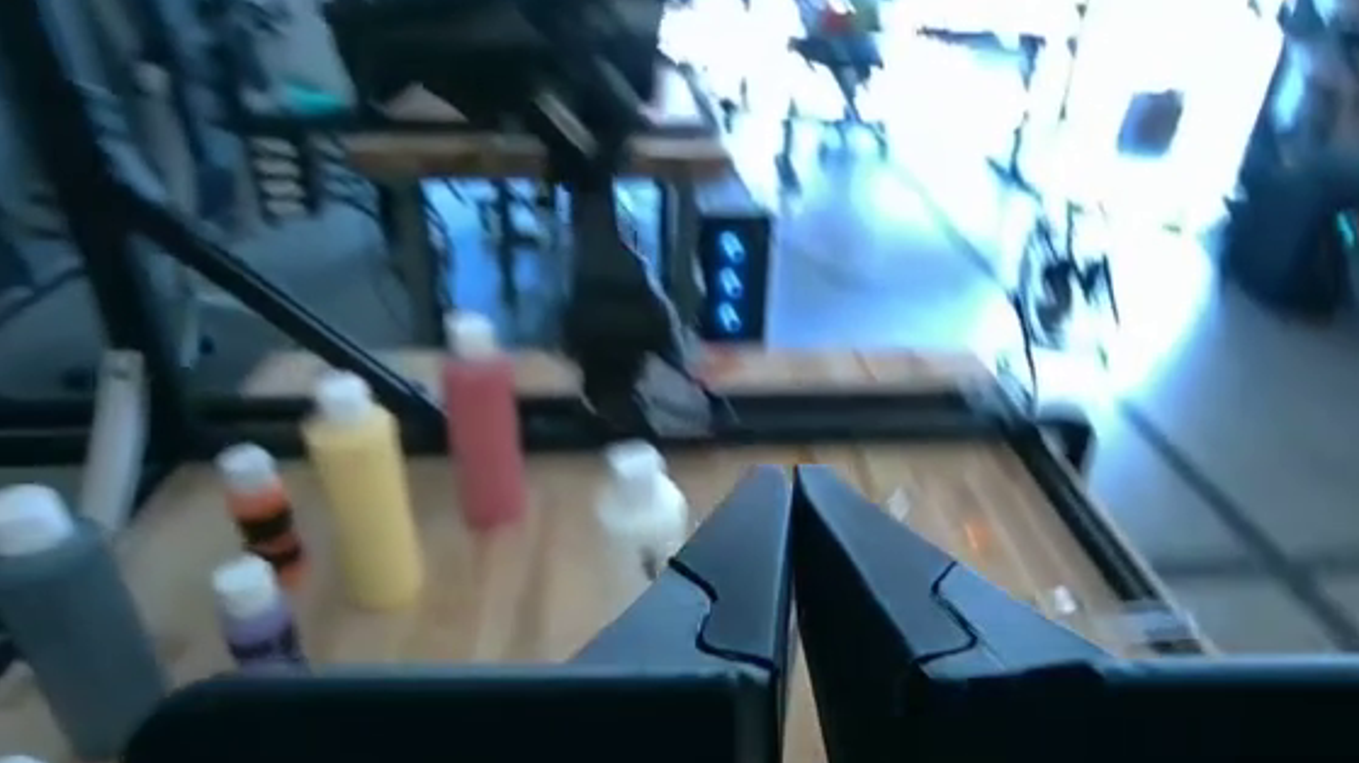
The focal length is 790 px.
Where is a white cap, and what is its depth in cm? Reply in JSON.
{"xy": [23, 513], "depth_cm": 36.1}
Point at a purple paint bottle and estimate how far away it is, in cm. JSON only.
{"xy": [256, 611], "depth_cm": 41.8}
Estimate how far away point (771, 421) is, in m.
0.718
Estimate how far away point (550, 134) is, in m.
0.387
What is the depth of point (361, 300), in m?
2.690
